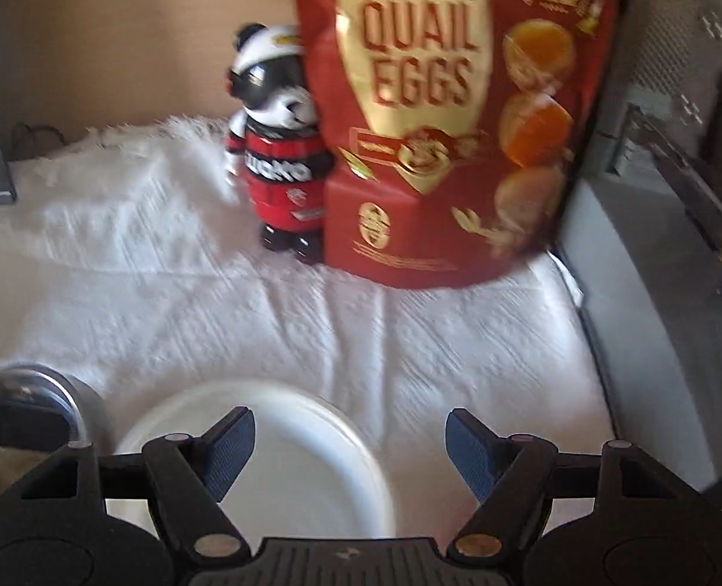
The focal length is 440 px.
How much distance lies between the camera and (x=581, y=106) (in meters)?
0.358

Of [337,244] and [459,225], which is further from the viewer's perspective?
[337,244]

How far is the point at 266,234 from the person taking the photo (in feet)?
1.584

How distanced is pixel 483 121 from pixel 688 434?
0.279 meters

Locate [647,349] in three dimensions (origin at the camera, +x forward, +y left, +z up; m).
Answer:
(0.285, -0.217, -0.040)

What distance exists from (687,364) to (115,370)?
46.6 centimetres

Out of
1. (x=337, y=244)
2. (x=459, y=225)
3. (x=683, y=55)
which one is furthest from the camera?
(x=337, y=244)

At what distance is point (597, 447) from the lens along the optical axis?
0.295 meters

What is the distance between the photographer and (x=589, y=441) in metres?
0.303

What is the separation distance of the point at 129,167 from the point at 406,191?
0.339 metres

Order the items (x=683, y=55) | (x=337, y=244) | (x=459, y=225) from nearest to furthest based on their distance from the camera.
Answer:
(x=683, y=55) → (x=459, y=225) → (x=337, y=244)

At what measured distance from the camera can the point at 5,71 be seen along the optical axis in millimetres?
412

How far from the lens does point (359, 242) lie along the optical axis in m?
0.427

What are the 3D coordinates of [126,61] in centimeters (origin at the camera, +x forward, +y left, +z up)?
(42.5, 27.6, 28.0)

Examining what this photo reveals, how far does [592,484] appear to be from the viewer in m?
0.080

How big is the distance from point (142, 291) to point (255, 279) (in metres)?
0.123

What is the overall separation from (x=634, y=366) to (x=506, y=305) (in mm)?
159

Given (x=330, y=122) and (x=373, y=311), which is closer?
(x=330, y=122)

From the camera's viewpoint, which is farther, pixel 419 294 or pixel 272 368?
pixel 419 294

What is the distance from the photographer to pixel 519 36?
11.76 inches

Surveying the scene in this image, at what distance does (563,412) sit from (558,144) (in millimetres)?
242

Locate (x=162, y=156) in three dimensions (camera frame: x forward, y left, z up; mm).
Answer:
(470, 232, 163)

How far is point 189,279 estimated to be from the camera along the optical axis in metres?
0.440
